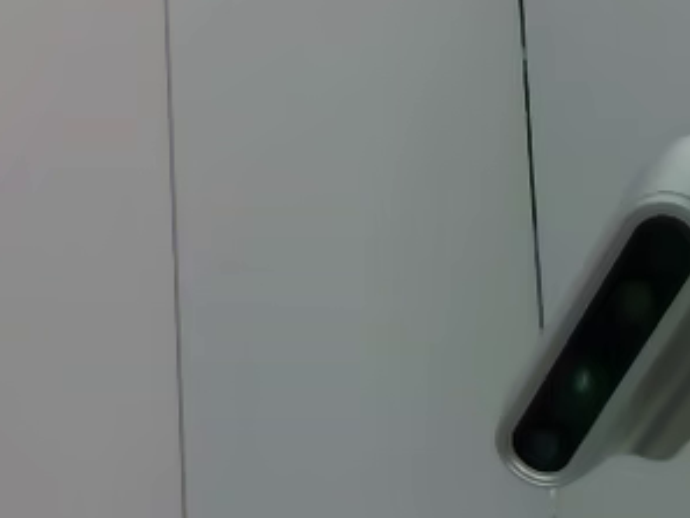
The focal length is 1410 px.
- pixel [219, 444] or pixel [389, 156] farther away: pixel [389, 156]
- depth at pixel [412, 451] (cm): 80.2
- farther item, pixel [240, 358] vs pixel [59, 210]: pixel [240, 358]
